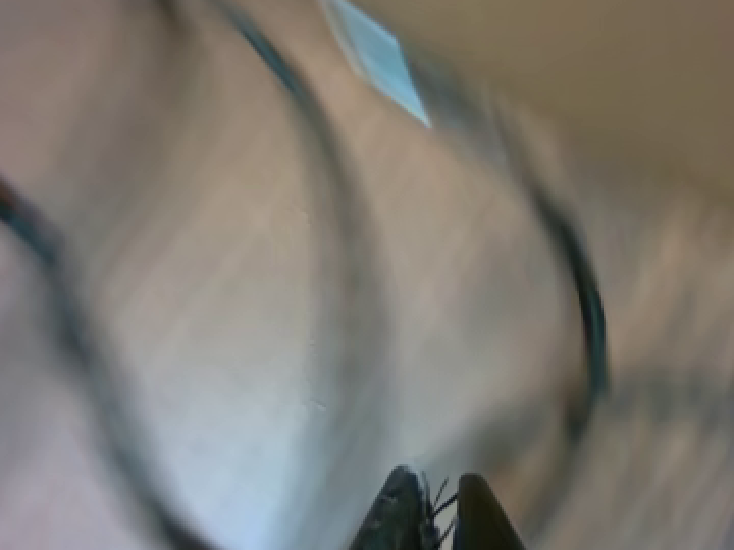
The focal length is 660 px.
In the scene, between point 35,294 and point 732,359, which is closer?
point 732,359

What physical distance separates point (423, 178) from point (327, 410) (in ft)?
0.20

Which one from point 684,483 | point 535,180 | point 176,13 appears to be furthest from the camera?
point 176,13

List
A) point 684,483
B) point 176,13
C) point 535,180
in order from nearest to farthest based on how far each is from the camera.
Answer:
point 684,483 → point 535,180 → point 176,13

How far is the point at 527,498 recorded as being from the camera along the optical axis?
14.2cm

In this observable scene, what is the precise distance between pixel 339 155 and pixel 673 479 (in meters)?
0.11

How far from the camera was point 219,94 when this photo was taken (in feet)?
0.58

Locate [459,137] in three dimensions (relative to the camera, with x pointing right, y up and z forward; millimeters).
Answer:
(24, 35, 166)

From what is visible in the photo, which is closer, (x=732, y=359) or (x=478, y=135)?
(x=732, y=359)

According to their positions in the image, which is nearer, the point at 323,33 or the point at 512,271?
the point at 512,271

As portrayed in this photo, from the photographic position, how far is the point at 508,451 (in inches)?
5.71

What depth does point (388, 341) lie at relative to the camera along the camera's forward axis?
0.15m

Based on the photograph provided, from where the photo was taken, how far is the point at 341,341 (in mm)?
157

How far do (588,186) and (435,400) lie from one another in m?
0.06

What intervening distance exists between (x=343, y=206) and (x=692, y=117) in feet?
0.30

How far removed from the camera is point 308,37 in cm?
17.8

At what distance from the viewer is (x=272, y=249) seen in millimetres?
165

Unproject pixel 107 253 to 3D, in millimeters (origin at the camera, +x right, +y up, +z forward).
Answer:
(-63, 5, 170)

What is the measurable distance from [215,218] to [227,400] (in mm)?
45

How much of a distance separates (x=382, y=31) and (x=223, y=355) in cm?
9.2

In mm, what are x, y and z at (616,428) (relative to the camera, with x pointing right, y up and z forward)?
(56, -35, 143)

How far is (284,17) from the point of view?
0.592 ft

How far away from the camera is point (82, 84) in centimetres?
18.4
